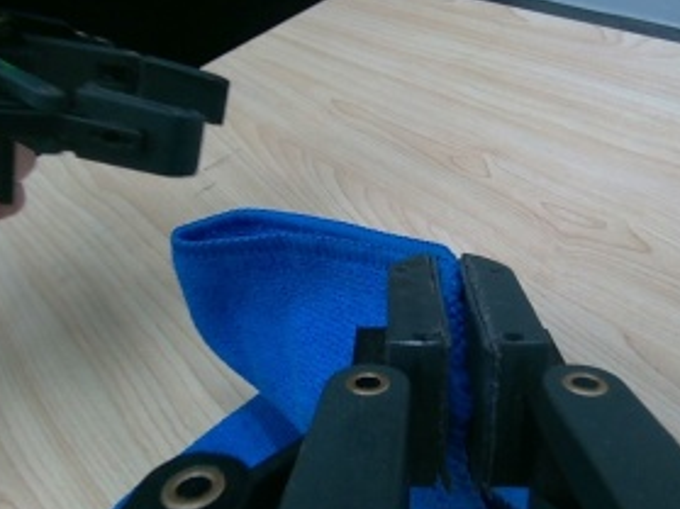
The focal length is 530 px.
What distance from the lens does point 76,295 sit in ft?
1.069

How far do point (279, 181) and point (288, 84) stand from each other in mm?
128

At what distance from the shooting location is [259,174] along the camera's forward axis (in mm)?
363

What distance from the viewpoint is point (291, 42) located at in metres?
0.496

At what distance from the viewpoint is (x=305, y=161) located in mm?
360

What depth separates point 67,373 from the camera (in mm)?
285

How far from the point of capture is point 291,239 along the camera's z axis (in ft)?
0.447

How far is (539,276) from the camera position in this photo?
9.68 inches

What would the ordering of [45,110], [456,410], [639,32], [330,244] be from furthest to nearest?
[639,32] > [45,110] > [330,244] > [456,410]

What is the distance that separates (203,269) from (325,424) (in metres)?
0.104

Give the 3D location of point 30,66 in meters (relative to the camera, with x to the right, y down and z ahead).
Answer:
(-0.127, -0.078, 0.236)

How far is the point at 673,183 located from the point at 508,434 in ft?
0.821

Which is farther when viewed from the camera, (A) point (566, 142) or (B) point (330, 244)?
(A) point (566, 142)

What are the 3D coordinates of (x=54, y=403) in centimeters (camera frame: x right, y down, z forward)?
(-13.8, 7.3, 27.4)

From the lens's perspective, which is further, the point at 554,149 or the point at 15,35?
the point at 554,149

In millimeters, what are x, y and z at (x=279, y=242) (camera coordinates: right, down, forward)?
(-15, -3, 139)

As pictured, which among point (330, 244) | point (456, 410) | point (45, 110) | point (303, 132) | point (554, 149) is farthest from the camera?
point (303, 132)

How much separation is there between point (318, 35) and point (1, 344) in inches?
13.82

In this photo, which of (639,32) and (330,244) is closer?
(330,244)

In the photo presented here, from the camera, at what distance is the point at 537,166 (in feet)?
0.979

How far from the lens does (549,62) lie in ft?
1.214

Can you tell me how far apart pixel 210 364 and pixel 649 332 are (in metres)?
0.201

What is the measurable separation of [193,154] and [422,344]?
0.472 ft
